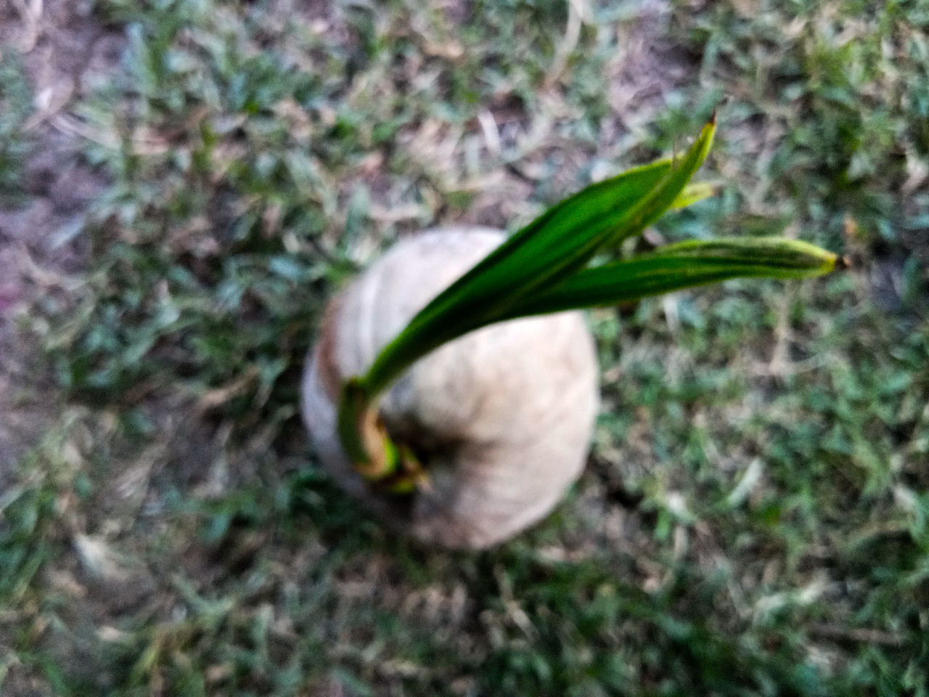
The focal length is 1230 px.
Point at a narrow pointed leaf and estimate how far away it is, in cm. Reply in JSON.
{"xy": [543, 256], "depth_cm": 59.4}
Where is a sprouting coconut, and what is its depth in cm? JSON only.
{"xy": [500, 353], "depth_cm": 89.2}
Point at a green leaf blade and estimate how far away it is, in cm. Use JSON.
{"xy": [683, 271], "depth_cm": 58.1}
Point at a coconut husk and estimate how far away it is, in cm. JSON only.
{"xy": [459, 398], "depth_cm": 87.9}
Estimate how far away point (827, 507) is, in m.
1.138
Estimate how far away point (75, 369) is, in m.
1.110
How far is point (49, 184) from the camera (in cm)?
116.5
